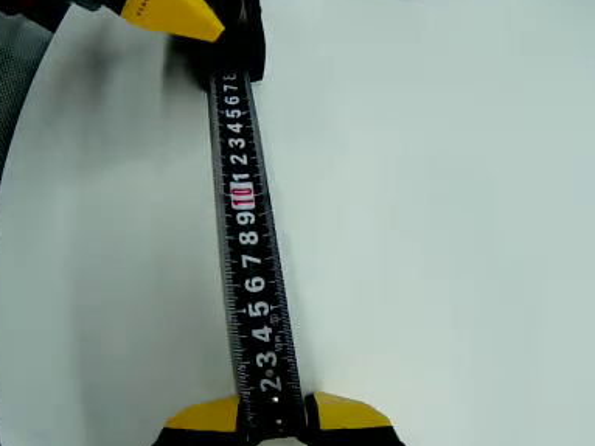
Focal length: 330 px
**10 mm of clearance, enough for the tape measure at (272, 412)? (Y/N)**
N

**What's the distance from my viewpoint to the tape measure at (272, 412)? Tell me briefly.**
106 mm from the camera.

